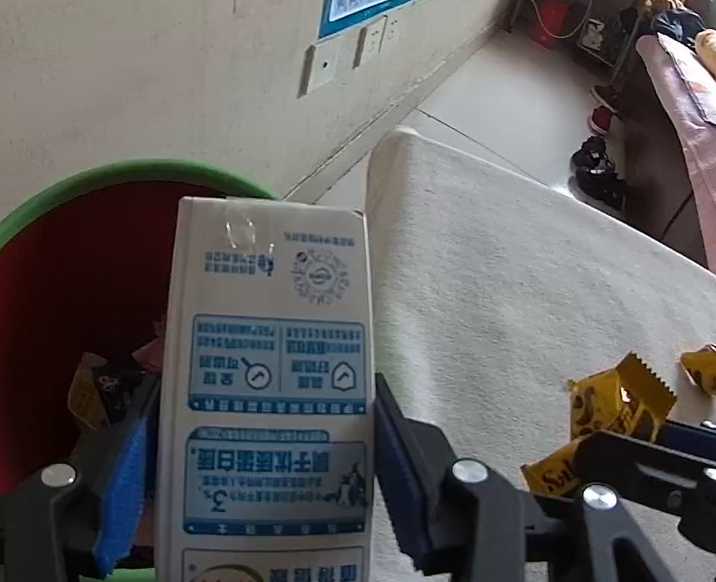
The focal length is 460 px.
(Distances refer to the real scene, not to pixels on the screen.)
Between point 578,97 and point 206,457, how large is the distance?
7.087 ft

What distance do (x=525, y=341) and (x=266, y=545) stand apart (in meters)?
0.245

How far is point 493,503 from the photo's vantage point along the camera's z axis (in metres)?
0.074

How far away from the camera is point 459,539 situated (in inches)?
2.79

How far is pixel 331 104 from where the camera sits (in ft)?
2.550

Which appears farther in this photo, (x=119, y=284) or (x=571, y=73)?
(x=571, y=73)

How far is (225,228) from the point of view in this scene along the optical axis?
0.111m

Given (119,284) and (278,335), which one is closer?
(278,335)

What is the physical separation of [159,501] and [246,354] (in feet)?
0.131

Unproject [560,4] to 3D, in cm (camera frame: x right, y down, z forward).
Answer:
(114.5, -143.8, 190.0)

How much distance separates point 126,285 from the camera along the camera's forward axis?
0.309 metres

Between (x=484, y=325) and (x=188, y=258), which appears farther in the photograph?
(x=484, y=325)

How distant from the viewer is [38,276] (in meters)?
0.248

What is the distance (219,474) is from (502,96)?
5.578 ft

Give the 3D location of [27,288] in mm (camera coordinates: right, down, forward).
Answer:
(-213, 1, 242)

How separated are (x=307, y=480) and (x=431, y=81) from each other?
141.4cm

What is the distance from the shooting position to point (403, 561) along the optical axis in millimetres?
192

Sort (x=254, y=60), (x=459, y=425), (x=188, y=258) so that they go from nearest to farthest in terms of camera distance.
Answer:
(x=188, y=258)
(x=459, y=425)
(x=254, y=60)

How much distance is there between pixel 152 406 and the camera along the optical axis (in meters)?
0.097

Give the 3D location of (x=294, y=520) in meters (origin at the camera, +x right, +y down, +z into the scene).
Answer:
(-0.012, 0.052, 0.095)

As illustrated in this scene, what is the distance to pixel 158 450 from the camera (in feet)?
0.298

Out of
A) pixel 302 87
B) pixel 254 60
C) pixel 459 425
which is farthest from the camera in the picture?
pixel 302 87

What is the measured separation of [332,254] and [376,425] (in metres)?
0.044
